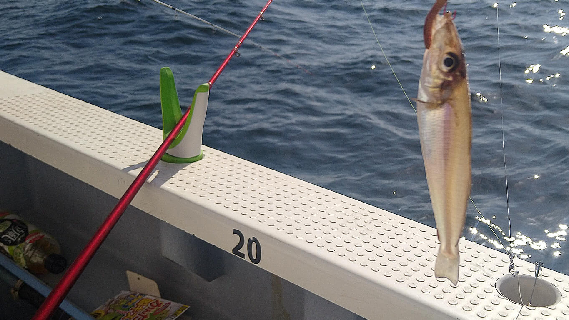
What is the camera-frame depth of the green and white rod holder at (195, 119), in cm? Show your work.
Edge pixels: (168, 67), (168, 161)
Real size across the view ≈ 12.8 cm
Apparent size = 161 − 67 = 94 px
Focal length ≈ 530 px
Depth = focal length × real size / apparent size = 530 × 12.8 / 94 = 72.2 cm
